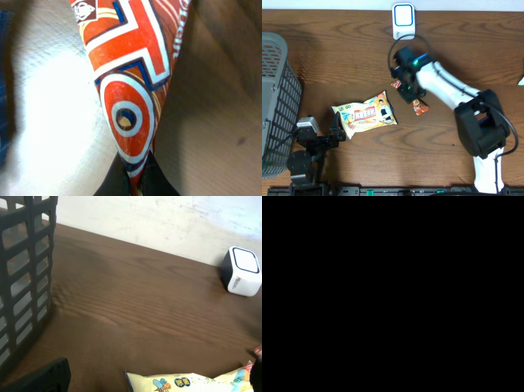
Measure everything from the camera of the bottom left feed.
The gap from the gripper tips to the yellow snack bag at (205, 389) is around fourteen centimetres.
